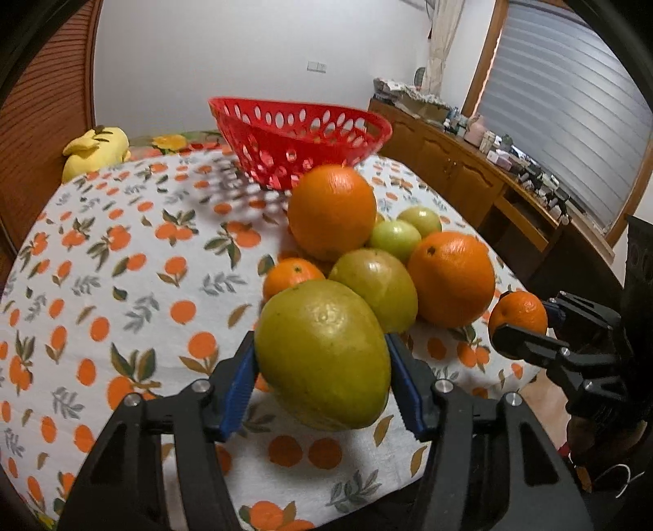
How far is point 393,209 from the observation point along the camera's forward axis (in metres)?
0.342

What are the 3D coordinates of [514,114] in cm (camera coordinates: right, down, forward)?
(139.7, -115.0, 117.6)

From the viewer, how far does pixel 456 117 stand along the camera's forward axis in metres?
1.527

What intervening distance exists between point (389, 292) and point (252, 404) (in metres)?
0.112

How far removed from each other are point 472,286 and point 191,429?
0.594 feet

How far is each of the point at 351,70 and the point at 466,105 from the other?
104.7 cm

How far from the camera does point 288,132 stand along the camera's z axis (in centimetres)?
37.9

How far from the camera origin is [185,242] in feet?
0.698

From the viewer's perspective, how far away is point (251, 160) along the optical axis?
0.257 m

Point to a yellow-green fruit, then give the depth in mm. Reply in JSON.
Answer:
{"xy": [322, 352], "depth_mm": 82}

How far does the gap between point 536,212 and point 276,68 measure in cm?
211.5

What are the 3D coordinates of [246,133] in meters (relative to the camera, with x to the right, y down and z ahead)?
(-0.077, -0.135, 0.213)

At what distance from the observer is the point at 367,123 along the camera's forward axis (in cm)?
38.3

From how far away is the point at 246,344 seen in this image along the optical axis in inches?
4.00

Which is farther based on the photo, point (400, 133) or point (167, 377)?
point (400, 133)

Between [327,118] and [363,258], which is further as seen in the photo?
[327,118]

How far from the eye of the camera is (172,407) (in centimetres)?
6.4

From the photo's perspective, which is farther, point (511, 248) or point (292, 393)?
point (511, 248)
